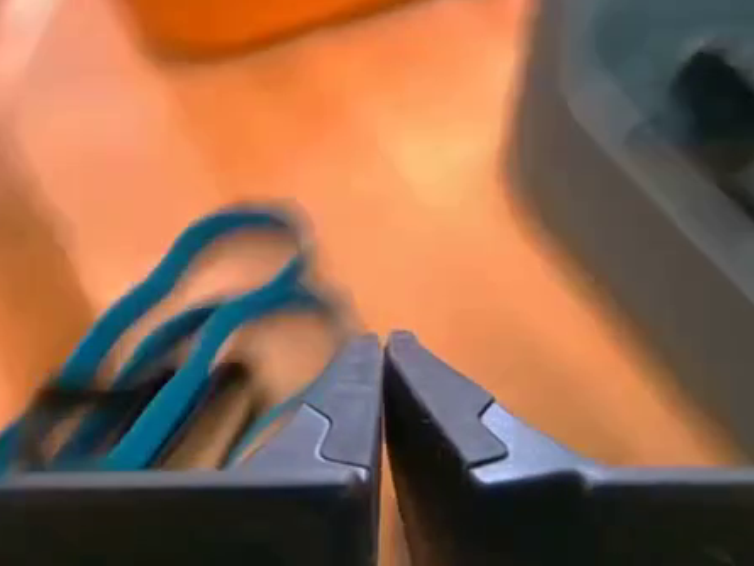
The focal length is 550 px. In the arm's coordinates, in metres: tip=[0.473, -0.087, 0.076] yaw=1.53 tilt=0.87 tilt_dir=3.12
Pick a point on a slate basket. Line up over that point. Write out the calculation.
Slate basket: pixel (697, 177)
Spot straight below the gripper: (370, 440)
Gap right in the picture ≈ 0.135 m
Gap up in the picture ≈ 0.102 m
Picture right, in the arm's axes = (cos(yaw), sin(yaw)) = (cos(1.53), sin(1.53)) = (0.041, 0.999)
Picture up, in the arm's axes = (-sin(yaw), cos(yaw)) = (-0.999, 0.041)
Move = gap right * picture right + gap up * picture up = 0.135 * (0.041, 0.999) + 0.102 * (-0.999, 0.041) = (-0.096, 0.139) m
Goal = tip + move = (0.473, -0.087) + (-0.096, 0.139) = (0.377, 0.052) m
Distance to move = sqrt((-0.096)^2 + 0.139^2) = 0.169 m
Lined up before the move (within 0.02 m)? 0.169 >= 0.02, so no
